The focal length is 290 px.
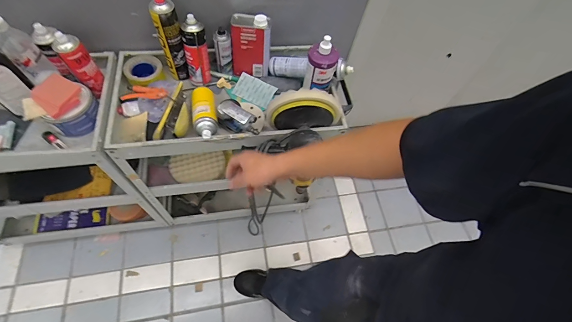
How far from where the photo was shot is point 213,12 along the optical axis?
0.87m

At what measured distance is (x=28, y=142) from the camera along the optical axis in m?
0.78

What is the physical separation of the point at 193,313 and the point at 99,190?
0.62 meters

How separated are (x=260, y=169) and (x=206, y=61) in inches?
19.76

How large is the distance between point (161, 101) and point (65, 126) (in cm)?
25.0

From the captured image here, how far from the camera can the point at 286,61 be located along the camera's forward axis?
91.3cm

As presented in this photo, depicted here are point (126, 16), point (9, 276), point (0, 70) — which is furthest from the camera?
point (9, 276)

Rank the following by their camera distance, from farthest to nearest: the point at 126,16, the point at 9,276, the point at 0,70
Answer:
the point at 9,276, the point at 126,16, the point at 0,70

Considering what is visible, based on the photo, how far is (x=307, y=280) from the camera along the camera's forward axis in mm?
702

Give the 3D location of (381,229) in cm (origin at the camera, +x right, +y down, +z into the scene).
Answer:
(49.0, 34.9, 146.5)

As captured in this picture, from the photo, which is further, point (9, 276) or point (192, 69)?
point (9, 276)

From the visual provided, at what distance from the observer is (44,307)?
3.849ft

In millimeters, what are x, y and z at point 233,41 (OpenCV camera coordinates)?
(-154, -352, 849)

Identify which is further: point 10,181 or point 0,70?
point 10,181

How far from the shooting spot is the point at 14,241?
120.0 centimetres

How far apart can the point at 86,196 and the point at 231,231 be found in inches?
23.43

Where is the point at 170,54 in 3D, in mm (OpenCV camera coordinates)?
(-336, -310, 840)

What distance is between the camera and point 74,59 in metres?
0.75

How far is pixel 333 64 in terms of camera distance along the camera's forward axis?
2.515 ft

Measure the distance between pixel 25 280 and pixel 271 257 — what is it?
104.1 cm

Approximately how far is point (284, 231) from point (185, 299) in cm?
51.7

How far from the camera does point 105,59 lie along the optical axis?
88.4 centimetres

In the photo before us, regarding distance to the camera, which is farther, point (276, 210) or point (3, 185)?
point (276, 210)
